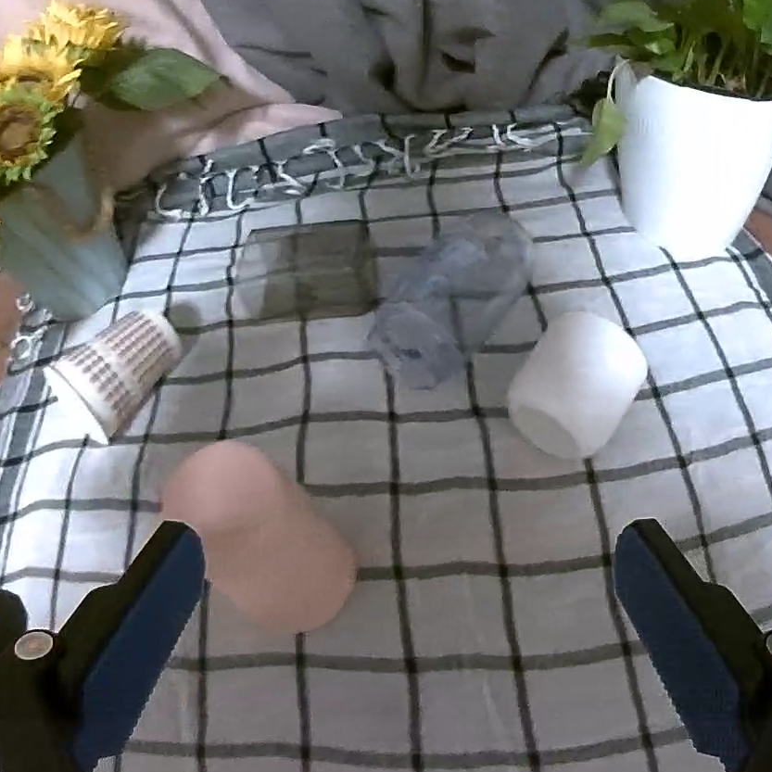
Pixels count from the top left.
Going straight to the patterned paper cup at column 117, row 373 from the white cup at column 575, row 396, does the wrist move toward the image's right or left side?
1: left
2: right
1
A point one quarter of the way from the white cup at column 575, row 396 toward the patterned paper cup at column 117, row 373 lies on which side of the white cup at column 575, row 396, right or left?
1: right
2: left
2
Trimming one side off the image so that the white plant pot at column 696, row 158 stays in, which side goes, the left or right?
1: left
2: right
1
